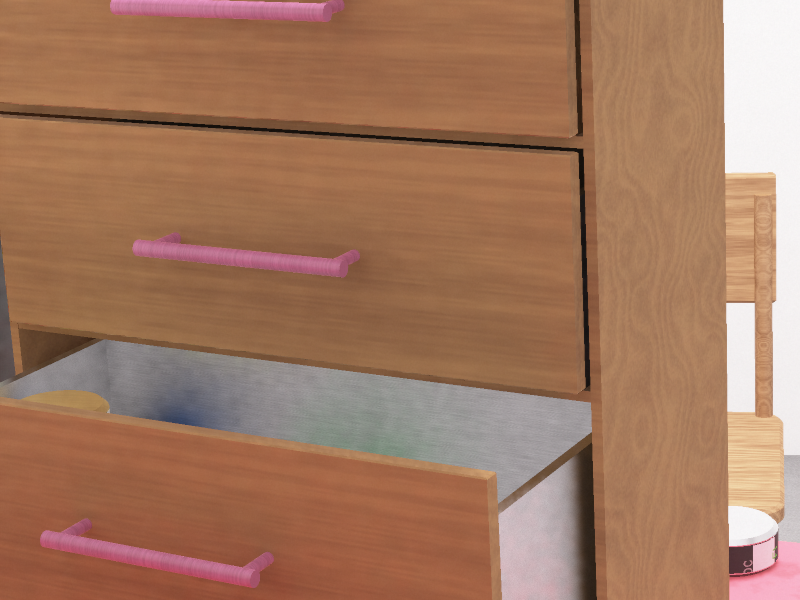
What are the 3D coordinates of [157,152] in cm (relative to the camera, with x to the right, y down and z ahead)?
(-16.2, -9.8, 138.2)

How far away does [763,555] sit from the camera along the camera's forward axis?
1790 millimetres

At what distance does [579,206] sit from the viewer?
124.8 cm

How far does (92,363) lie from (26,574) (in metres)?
0.228

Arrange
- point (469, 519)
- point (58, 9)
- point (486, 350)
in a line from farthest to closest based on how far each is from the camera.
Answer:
point (58, 9) → point (486, 350) → point (469, 519)

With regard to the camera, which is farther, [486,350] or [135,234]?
[135,234]

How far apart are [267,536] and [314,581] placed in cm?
4.0

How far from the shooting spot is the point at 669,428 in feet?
4.525

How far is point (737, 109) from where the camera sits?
4187 millimetres

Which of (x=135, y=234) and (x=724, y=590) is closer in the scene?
(x=135, y=234)

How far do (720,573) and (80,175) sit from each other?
1.758 feet

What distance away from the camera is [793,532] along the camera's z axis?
3982 millimetres

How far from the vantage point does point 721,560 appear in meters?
1.491

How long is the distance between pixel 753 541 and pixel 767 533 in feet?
0.060

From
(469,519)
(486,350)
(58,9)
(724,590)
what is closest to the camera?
(469,519)

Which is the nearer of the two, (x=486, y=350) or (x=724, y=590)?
(x=486, y=350)

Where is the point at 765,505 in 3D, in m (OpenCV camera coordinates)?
(0.516, 0.290, 2.923)

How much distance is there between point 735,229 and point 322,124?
196.1 cm

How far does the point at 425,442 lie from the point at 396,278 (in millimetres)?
179

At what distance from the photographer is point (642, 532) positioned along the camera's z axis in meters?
1.355

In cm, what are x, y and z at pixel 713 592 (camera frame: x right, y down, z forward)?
(22.4, 20.9, 148.3)

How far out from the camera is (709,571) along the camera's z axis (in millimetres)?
1471

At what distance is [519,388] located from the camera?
130.5cm
